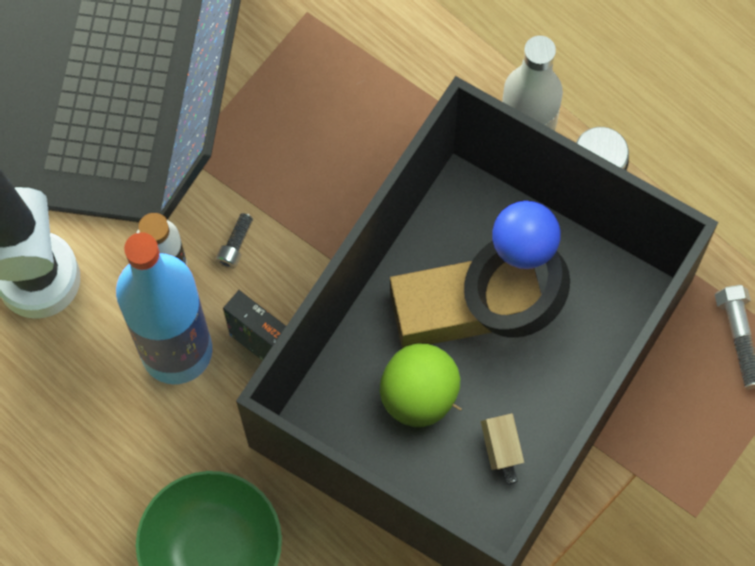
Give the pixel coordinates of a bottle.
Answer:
[163,312]

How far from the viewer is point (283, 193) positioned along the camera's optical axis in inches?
80.30

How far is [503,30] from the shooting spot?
2.91 meters

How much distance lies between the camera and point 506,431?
1.90m

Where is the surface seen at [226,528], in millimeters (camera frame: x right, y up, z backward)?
(-153, -249, -1914)

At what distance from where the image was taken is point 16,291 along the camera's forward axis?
6.460ft

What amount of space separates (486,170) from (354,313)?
0.21 m

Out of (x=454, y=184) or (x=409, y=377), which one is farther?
(x=454, y=184)

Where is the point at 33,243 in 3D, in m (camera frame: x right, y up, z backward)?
(-0.337, 0.038, -1.852)

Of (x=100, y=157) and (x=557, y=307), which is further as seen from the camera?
(x=100, y=157)

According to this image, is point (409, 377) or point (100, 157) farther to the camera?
point (100, 157)

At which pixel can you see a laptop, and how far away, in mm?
[111, 100], 2068 mm

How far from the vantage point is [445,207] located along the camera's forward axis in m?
2.03

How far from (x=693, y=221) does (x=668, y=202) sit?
30mm

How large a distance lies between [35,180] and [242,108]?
23.8 cm

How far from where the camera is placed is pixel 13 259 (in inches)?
72.76

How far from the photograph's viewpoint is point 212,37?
1953 millimetres

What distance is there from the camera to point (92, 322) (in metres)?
1.99

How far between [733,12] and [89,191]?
4.188ft
